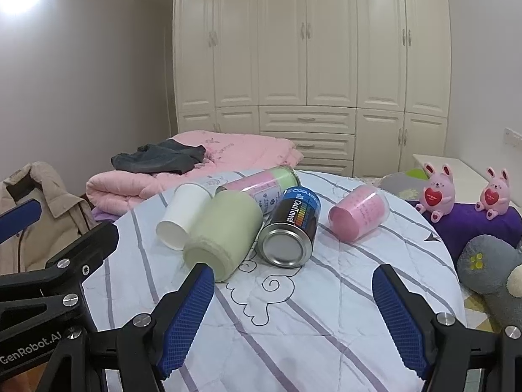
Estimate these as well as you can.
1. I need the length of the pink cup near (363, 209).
about 0.091 metres
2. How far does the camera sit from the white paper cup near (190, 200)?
about 0.352 metres
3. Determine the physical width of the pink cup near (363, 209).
about 0.058 metres
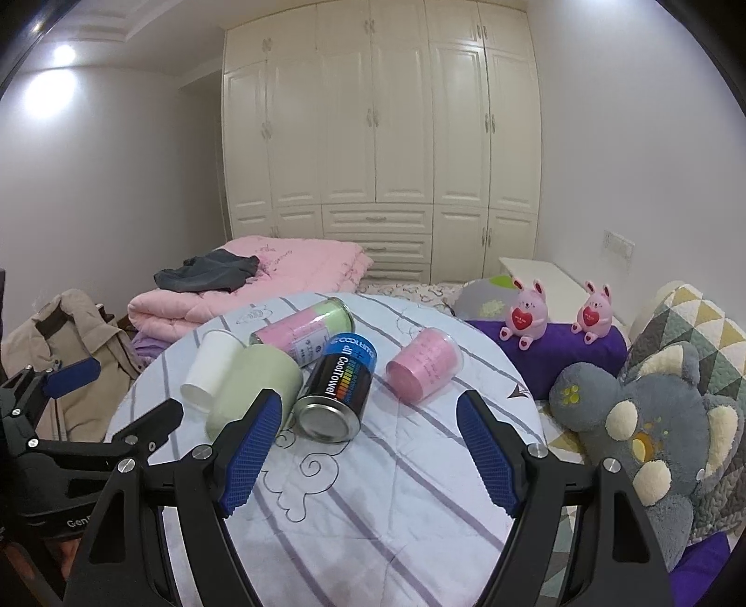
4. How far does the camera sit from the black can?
about 0.238 metres
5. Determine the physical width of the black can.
about 0.058 metres
